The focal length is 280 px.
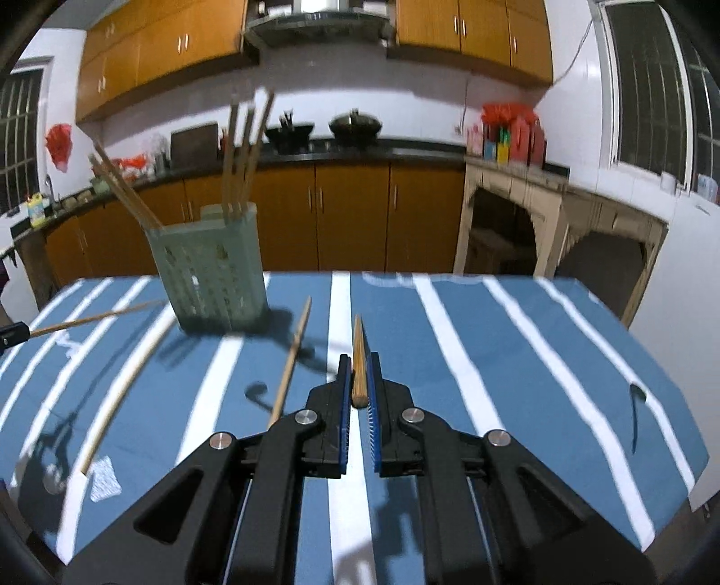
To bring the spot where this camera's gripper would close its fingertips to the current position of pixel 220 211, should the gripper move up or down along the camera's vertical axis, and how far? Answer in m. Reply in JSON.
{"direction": "up", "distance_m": 0.132}

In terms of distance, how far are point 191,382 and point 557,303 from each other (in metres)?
0.552

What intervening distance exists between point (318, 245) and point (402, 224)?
0.475 metres

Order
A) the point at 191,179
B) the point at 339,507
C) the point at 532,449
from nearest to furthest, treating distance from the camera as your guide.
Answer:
the point at 339,507 < the point at 532,449 < the point at 191,179

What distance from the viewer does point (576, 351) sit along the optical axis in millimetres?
291

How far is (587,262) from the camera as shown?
1206 millimetres

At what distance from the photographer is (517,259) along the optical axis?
3.531 feet

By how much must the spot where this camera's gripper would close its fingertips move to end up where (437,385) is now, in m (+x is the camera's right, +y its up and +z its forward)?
(0.077, -0.057, 0.131)

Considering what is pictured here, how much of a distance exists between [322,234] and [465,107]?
4.585ft

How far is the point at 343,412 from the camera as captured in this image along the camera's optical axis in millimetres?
84

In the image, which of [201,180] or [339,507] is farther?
[201,180]

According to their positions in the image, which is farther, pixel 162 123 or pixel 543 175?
pixel 162 123

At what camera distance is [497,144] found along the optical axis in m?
1.550

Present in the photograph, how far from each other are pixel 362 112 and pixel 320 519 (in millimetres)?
1992

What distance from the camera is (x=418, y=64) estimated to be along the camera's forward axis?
4.611ft

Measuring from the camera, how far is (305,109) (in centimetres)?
155.5

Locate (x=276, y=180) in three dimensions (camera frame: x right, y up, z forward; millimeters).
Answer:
(-426, 568, 1293)

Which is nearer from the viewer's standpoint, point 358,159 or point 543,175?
point 543,175

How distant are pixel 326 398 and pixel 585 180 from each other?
6.040ft

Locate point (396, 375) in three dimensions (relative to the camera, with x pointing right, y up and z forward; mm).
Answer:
(38, -85, 273)

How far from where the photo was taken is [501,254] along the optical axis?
3.498 feet

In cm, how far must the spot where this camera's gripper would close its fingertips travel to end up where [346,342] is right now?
18.9

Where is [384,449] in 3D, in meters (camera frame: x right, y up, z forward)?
(0.007, -0.044, 0.069)

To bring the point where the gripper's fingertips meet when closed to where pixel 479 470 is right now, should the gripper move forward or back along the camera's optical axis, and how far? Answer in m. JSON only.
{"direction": "back", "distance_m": 0.067}

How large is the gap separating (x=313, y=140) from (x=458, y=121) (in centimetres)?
103.2

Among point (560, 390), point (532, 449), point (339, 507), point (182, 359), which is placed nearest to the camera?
point (339, 507)

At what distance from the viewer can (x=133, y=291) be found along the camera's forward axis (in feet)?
1.285
